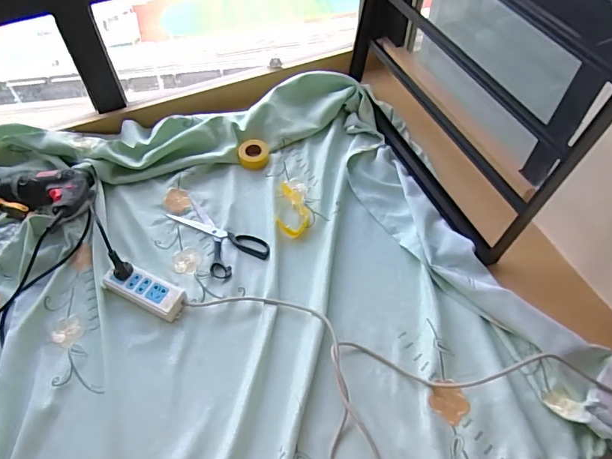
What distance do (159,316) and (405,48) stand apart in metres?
0.89

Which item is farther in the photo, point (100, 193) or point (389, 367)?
point (100, 193)

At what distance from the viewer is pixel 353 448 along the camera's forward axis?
25.23 inches

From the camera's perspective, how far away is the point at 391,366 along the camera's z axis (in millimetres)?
722

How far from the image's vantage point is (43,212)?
891 mm

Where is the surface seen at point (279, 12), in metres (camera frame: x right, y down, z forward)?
(-0.070, -0.559, 1.127)

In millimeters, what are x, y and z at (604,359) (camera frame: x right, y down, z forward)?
(459, 201, 722)

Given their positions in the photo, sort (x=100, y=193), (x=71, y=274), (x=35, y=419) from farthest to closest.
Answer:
(x=100, y=193) → (x=71, y=274) → (x=35, y=419)

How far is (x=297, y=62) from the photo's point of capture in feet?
3.63

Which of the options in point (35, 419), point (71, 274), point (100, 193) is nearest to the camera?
point (35, 419)

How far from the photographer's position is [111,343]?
2.382ft

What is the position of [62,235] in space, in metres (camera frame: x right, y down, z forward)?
(-0.499, 0.013, 0.857)

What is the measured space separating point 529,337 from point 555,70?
2.115 feet

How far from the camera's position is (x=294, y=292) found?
79.7 centimetres

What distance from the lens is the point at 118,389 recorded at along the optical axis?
2.239 feet

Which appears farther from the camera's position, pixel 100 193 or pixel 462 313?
pixel 100 193

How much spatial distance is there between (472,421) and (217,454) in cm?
38.2

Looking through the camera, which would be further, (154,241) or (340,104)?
(340,104)

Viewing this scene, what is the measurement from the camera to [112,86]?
1.00 metres

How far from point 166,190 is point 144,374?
15.83 inches

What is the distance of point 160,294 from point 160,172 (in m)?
0.32

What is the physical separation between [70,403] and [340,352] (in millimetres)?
441

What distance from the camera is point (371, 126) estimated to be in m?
1.02
